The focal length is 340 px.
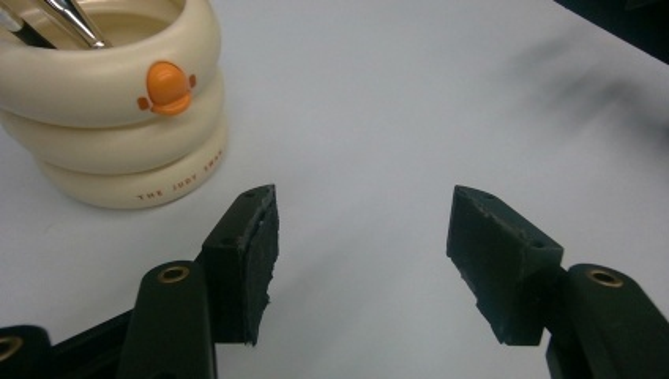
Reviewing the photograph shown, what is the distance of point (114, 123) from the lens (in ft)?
0.46

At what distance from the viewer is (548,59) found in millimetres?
394

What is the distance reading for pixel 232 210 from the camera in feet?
0.28

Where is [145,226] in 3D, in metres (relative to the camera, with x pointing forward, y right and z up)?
(0.196, -0.108, -0.021)

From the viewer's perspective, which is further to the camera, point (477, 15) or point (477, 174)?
point (477, 15)

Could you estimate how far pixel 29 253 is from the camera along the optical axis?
0.576 ft

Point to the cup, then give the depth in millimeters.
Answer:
(119, 111), 134 millimeters

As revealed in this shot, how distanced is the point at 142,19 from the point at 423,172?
0.21m

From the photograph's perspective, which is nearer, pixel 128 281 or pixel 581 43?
pixel 128 281

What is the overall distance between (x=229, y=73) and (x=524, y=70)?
309mm

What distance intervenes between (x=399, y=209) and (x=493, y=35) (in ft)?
0.94

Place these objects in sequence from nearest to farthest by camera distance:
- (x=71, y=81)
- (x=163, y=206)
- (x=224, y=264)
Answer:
(x=224, y=264) → (x=71, y=81) → (x=163, y=206)

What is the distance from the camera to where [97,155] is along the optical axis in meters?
0.15

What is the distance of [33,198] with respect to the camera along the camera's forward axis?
0.627 feet

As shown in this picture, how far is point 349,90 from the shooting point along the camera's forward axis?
11.62 inches

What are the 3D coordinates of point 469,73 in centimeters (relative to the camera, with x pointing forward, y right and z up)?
(34.6, 13.7, 11.8)

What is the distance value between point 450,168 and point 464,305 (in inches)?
4.23

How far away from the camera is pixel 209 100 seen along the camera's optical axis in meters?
0.17
